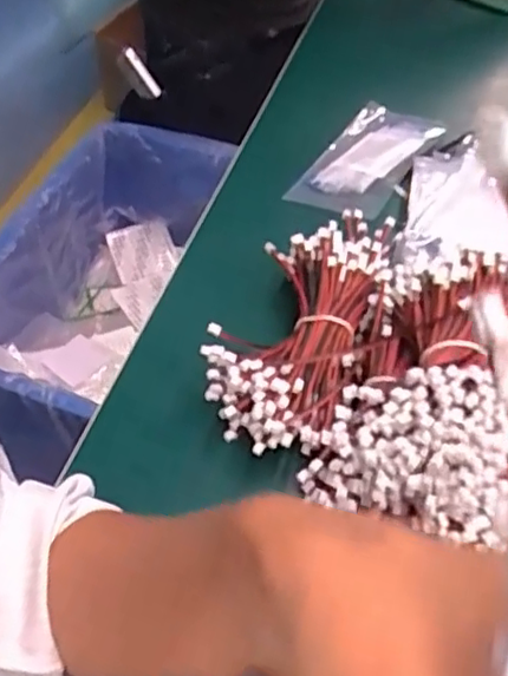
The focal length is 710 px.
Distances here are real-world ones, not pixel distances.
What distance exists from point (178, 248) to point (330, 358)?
1.760ft

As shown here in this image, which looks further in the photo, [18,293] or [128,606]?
[18,293]

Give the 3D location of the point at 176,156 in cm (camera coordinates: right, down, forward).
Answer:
(-9.4, -22.2, 84.3)

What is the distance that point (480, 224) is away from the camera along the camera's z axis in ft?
1.76

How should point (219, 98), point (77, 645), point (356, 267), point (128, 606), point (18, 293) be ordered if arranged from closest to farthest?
point (128, 606) → point (77, 645) → point (356, 267) → point (18, 293) → point (219, 98)

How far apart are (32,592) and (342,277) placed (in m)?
0.27

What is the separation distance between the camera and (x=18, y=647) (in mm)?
283

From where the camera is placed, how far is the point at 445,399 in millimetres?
370

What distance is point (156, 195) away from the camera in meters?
0.90

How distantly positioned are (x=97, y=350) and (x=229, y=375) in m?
0.42

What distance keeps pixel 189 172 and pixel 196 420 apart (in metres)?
0.47

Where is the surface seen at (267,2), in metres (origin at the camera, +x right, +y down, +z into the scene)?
(0.017, -0.406, 0.827)

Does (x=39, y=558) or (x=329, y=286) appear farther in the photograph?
(x=329, y=286)

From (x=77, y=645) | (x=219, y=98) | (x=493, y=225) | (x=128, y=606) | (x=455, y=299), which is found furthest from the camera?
(x=219, y=98)

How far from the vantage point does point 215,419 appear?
443 mm

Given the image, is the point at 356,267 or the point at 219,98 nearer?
the point at 356,267

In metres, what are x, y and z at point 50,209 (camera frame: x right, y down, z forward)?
(-0.236, -0.149, 0.794)

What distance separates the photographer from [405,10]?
79.4cm

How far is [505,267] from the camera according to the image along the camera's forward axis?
43.8 centimetres

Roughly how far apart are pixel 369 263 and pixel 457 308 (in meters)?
0.07

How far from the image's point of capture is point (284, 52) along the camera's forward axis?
879 millimetres

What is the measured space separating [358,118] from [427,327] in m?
0.28

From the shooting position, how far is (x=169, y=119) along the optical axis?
37.06 inches
